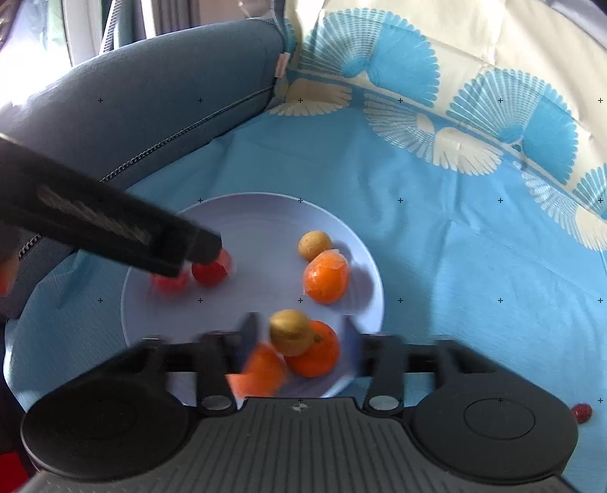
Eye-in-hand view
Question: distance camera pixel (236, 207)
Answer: The estimated depth of pixel (236, 207) from the camera is 25.7 cm.

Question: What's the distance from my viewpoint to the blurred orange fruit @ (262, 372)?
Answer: From the viewpoint of this photo, the blurred orange fruit @ (262, 372) is 15.5 cm away.

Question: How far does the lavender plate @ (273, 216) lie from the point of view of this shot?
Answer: From where the picture was taken, the lavender plate @ (273, 216) is about 25.9 cm away.

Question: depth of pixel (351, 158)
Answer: Pixel (351, 158) has a depth from the camera of 36.1 cm.

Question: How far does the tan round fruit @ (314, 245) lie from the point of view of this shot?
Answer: From where the picture was taken, the tan round fruit @ (314, 245) is about 23.3 cm away.

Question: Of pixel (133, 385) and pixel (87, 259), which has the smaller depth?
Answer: Out of pixel (133, 385) and pixel (87, 259), closest to the camera is pixel (133, 385).

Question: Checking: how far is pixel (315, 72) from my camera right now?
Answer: The z-distance from the camera to pixel (315, 72) is 46.1 cm.

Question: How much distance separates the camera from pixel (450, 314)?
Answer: The depth at pixel (450, 314) is 22.0 cm.

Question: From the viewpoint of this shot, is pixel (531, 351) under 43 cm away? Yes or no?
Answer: Yes.

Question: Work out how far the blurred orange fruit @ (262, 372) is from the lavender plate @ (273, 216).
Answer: The vector from the blurred orange fruit @ (262, 372) to the lavender plate @ (273, 216) has a length of 14.7 cm.

